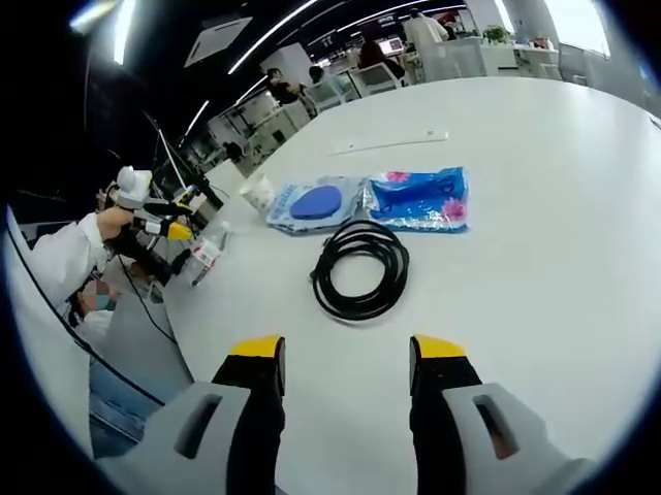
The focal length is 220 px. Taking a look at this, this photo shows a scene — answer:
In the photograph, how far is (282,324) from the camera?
0.246 metres

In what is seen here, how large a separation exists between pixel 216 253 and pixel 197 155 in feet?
17.637

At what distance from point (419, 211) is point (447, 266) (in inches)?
3.22

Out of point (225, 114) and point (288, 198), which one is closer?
point (288, 198)

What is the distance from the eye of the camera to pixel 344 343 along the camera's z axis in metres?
0.196

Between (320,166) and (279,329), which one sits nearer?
(279,329)

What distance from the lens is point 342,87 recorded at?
8.191 feet

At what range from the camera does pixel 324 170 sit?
0.477 metres

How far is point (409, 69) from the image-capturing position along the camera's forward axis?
2.106 m

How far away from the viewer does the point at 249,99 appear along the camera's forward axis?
4.171 meters

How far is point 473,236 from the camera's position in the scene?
20.3 cm

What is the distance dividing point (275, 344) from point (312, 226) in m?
0.255

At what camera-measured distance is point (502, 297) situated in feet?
0.490

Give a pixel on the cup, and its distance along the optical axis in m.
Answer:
(257, 193), 0.407 m

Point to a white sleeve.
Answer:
[65,258]

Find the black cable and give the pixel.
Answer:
(359, 270)

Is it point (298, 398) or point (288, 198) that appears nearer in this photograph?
point (298, 398)

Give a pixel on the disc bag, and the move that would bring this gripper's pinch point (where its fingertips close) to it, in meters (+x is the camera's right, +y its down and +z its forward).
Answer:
(312, 203), offset (-0.061, -0.120, 0.245)

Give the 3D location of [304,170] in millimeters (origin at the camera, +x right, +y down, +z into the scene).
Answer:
(-96, -182, 540)

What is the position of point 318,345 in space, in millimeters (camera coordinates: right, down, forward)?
(-24, 109, 206)

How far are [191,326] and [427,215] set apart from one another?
46.0cm

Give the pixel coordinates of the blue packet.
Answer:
[418, 198]
